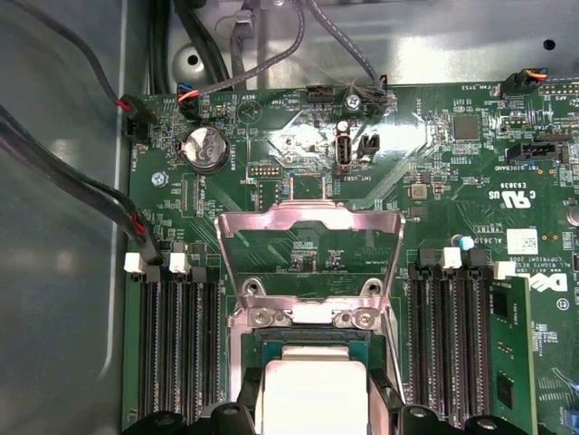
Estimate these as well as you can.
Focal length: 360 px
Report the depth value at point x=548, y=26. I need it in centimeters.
18.1 cm.

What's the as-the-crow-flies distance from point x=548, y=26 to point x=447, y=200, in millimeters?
Looks like 109 mm.

